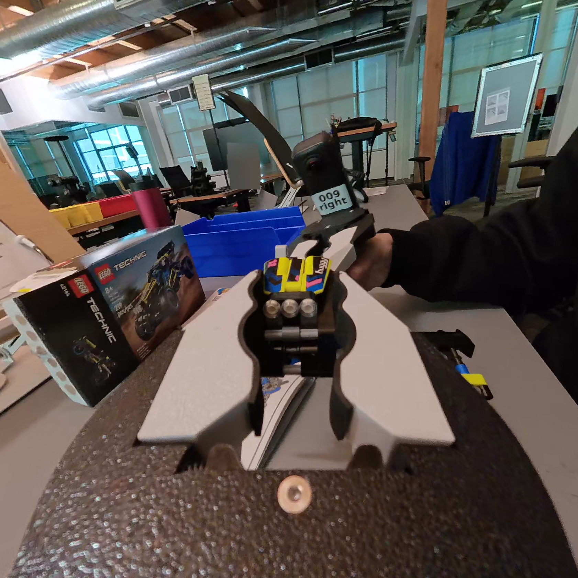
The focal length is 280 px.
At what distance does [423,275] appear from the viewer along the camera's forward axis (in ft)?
1.17

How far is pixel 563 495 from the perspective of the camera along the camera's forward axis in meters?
0.16

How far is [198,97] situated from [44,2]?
2.75 metres

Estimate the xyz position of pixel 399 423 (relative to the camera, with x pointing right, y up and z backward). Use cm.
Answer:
(2.6, -3.2, -6.4)

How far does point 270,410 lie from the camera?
0.784ft

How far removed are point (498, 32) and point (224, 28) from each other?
4.73m

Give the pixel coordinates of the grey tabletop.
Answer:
(466, 327)

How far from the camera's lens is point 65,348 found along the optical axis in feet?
0.93

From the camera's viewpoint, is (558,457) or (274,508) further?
(558,457)

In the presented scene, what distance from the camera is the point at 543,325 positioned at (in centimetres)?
36.7

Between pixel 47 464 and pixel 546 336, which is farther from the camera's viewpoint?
pixel 546 336

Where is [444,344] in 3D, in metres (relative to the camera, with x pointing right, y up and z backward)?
(0.121, -0.044, -0.209)

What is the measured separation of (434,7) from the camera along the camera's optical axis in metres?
3.00

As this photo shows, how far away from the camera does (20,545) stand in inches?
7.52

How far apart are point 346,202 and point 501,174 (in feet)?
18.32

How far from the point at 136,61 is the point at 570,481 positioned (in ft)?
23.51

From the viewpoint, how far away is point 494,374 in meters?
0.26

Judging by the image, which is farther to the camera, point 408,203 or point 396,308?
point 408,203
